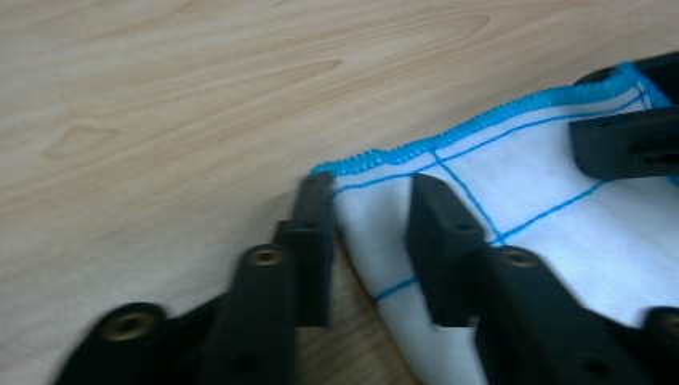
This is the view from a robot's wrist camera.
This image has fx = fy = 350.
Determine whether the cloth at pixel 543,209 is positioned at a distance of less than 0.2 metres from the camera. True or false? True.
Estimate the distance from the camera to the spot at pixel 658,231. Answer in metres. 0.107 metres from the camera.
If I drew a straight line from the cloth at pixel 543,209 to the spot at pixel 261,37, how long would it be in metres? I get 0.129 metres.
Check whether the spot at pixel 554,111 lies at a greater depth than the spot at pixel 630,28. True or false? False.
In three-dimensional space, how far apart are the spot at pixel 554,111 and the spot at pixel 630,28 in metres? It comes to 0.148 metres.
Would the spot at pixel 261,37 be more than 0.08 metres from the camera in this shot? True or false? True.
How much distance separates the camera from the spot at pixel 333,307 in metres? About 0.099 metres from the camera.
